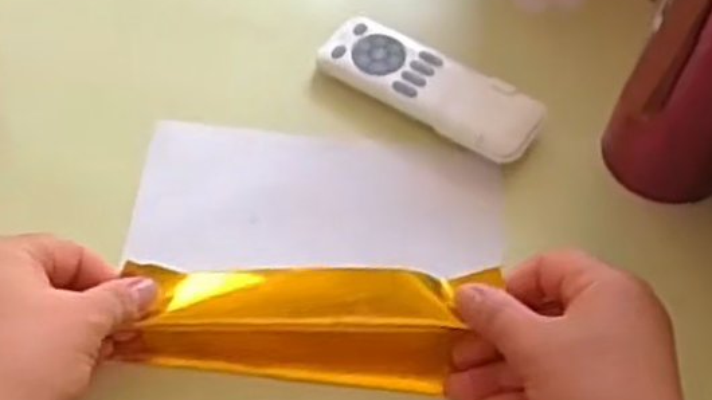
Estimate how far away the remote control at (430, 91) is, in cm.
56.4
